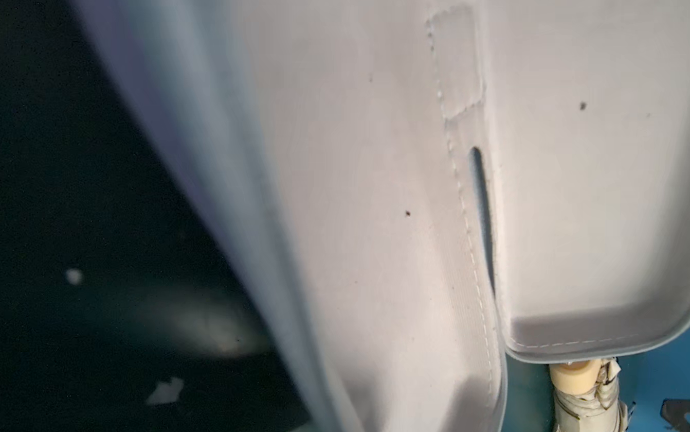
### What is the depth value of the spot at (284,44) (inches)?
It's about 2.5 inches away.

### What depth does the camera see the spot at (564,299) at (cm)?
That's 12.5 centimeters.

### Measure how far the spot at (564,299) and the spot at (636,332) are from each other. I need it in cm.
My estimate is 3.0 centimeters.

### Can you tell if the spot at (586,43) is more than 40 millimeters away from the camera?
Yes

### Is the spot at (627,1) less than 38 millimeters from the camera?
No

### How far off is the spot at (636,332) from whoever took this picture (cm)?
Somewhere near 11.9 centimeters.

